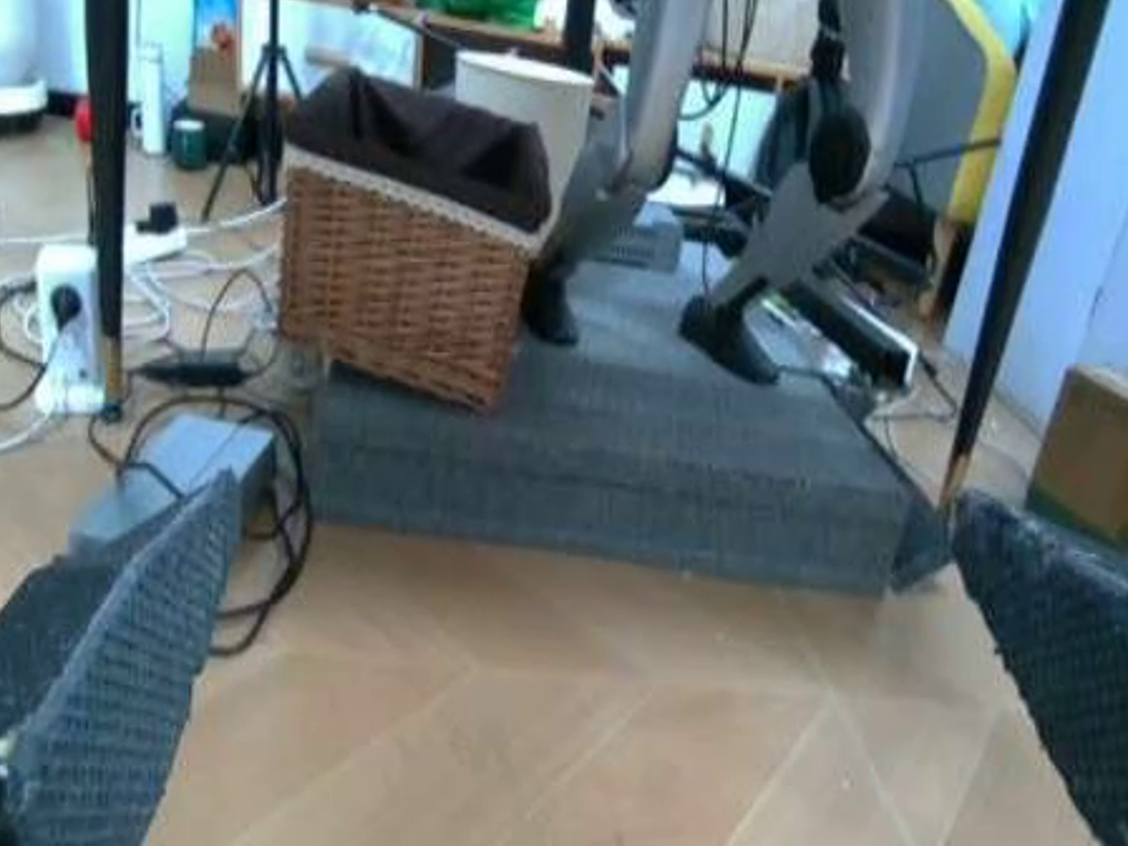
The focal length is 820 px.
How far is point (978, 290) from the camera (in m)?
1.933
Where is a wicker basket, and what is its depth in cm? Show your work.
Location: (401, 280)
Opposite edges: (285, 245), (517, 322)
Apparent span = sqrt((517 - 285)**2 + (322 - 245)**2) = 244 px
Real span ~ 28.7 cm
Depth = focal length * real span / apparent span = 820 * 28.7 / 244 = 96.5 cm
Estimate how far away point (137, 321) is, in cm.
142.5
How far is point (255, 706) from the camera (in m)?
0.780
